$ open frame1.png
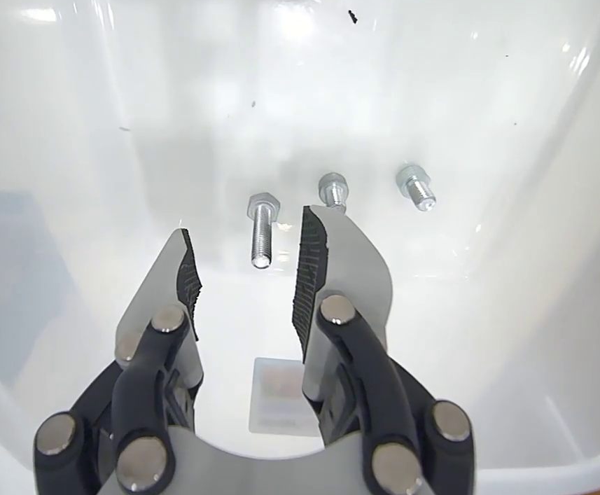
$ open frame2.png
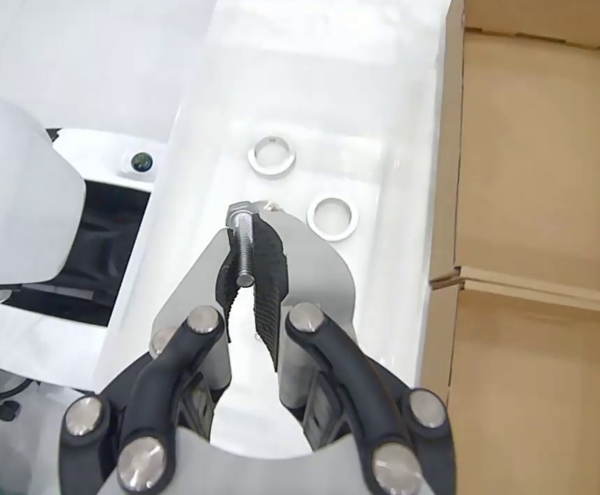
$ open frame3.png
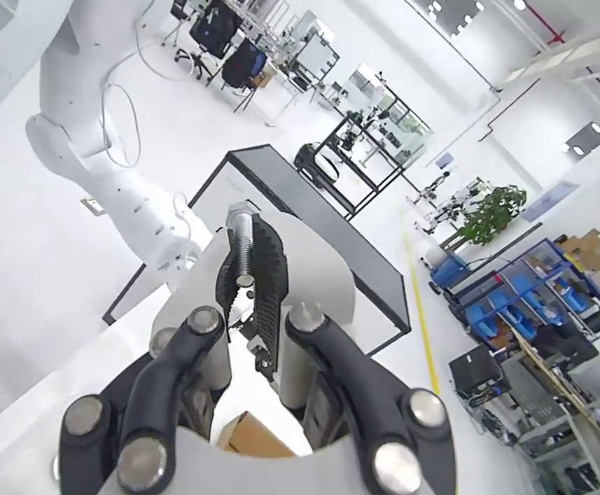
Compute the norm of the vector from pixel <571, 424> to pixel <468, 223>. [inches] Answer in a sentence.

They're about 118.8 inches apart.

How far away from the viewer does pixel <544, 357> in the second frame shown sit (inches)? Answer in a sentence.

It's roughly 12.3 inches from the lens.

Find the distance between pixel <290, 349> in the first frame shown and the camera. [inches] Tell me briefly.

Roughly 9.0 inches from the viewpoint.

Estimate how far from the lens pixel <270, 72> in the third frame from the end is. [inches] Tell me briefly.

4.7 inches from the camera.

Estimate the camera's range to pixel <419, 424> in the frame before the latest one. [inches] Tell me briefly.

Approximately 2.8 inches.

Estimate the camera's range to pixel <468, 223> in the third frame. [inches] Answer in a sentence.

I'd say 215.4 inches.

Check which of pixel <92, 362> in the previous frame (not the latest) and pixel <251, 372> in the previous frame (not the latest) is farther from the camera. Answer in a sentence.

Pixel <92, 362> in the previous frame (not the latest), it's more distant.

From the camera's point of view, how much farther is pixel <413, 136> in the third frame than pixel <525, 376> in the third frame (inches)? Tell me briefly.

Estimated 106.1 inches.

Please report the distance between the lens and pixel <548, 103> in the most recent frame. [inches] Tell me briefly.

233.4 inches, roughly.

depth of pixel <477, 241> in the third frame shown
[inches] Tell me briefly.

Around 212.9 inches.

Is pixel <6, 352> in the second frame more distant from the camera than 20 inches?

yes

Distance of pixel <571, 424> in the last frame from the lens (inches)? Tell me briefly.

Roughly 128.8 inches.

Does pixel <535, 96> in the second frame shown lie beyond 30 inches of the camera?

no

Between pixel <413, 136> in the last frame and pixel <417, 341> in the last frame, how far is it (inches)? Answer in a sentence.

The distance is about 165.8 inches.

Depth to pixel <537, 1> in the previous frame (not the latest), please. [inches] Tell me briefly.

About 13.4 inches.

